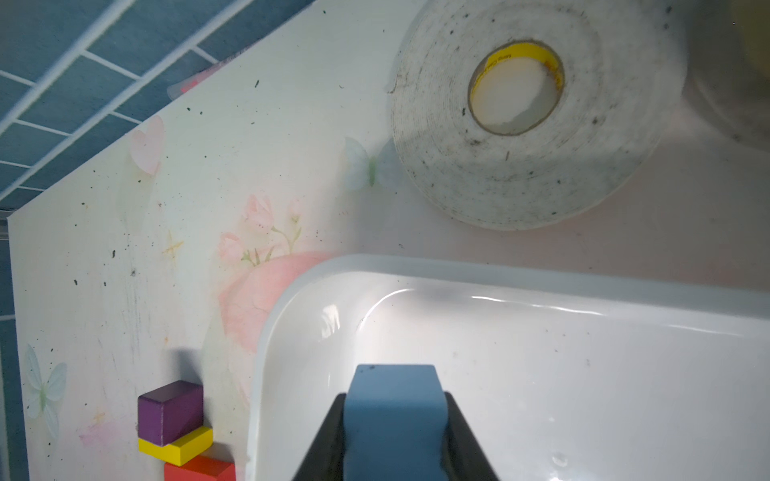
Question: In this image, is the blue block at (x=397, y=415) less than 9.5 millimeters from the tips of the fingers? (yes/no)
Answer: No.

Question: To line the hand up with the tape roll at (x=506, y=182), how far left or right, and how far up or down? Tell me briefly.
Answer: It needs 56 millimeters right and 56 millimeters up.

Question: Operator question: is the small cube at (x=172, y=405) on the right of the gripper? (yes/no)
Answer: No.

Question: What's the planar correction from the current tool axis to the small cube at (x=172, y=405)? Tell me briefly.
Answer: Shift 160 millimeters left and 95 millimeters down.

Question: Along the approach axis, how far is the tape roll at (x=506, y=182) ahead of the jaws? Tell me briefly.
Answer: Approx. 69 millimeters.

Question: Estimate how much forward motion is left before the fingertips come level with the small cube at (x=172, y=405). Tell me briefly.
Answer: 65 millimeters along the approach axis.

